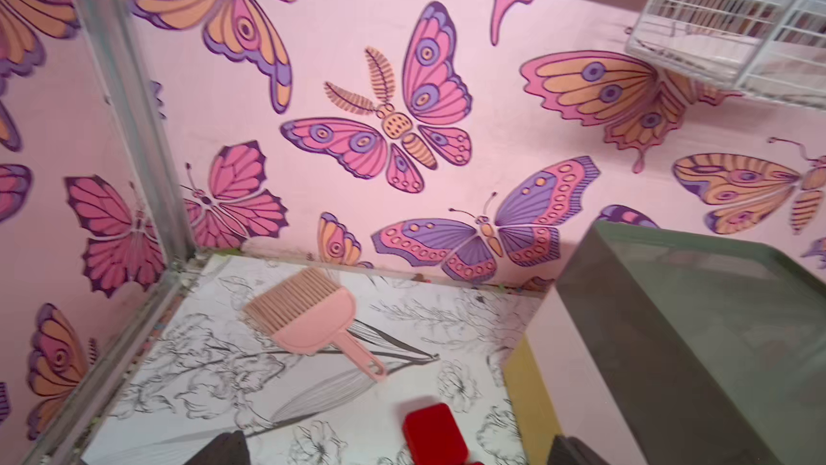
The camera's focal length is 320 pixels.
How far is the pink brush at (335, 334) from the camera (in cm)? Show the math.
Physical size ≈ 19.0 cm
Edges: (273, 287), (386, 373)
Size in the image = √((386 - 273)² + (373 - 287)²) = 142 px
Depth = focal length × physical size / size in the image = 320 × 19.0 / 142 = 42.8 cm
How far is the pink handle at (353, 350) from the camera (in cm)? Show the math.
Physical size ≈ 8.0 cm
Edges: (336, 334), (384, 378)
Size in the image = √((384 - 336)² + (378 - 334)²) = 65 px
Depth = focal length × physical size / size in the image = 320 × 8.0 / 65 = 39.4 cm
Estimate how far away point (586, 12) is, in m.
0.344
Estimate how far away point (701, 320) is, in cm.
21.3
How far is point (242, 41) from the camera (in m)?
0.352
